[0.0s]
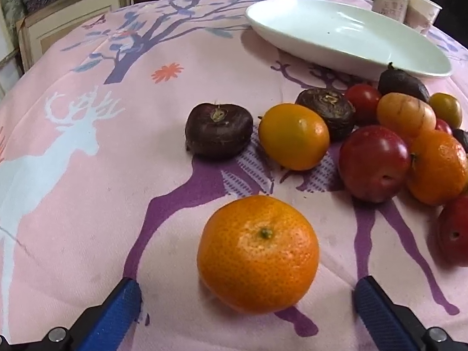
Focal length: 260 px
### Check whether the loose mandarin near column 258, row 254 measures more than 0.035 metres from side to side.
Yes.

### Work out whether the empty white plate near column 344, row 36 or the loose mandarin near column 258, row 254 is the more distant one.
The empty white plate.

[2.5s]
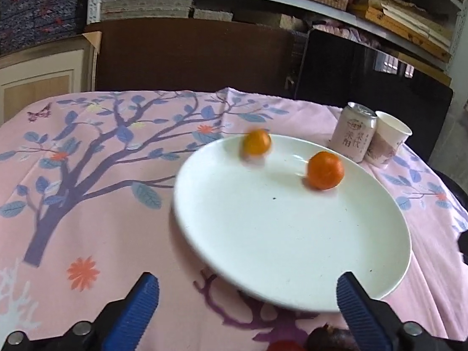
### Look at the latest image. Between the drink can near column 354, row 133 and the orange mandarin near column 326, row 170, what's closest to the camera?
The orange mandarin.

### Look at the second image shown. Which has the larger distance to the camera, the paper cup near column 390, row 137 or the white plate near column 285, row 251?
The paper cup.

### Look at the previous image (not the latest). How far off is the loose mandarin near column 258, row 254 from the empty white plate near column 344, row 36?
0.325 metres.

